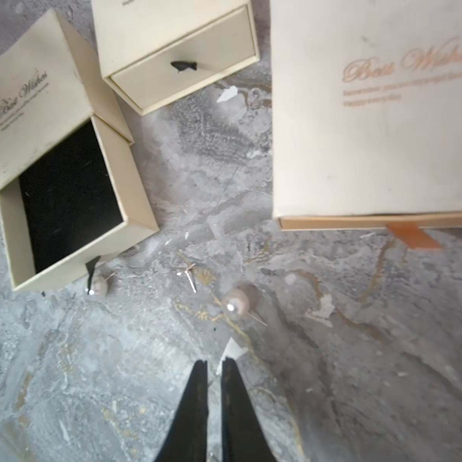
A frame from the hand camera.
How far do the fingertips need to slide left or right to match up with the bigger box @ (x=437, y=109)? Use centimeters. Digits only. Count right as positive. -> +7.2
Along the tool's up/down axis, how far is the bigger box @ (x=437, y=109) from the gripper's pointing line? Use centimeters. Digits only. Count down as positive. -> -8.2
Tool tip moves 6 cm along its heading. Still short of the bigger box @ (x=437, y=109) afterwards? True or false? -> False
